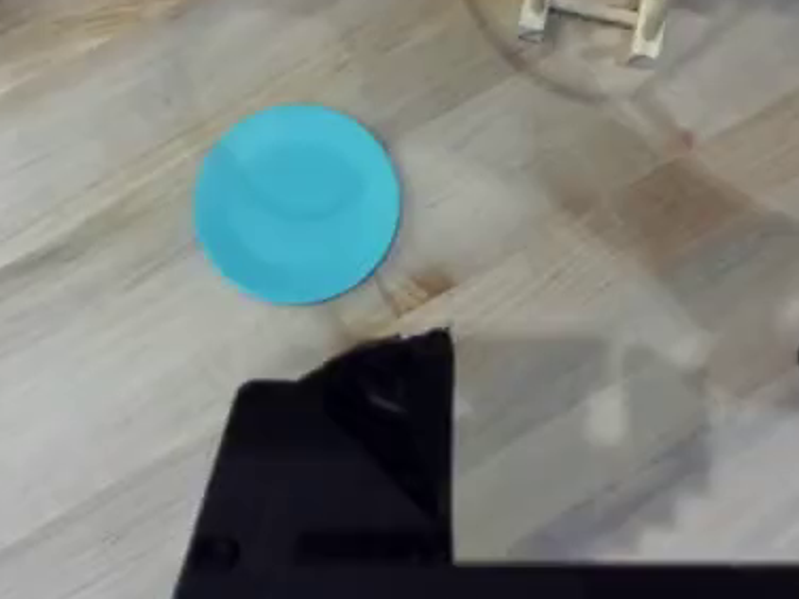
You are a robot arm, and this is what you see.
| the teal plate physical width | 11.5 cm |
| the teal plate depth | 43.7 cm |
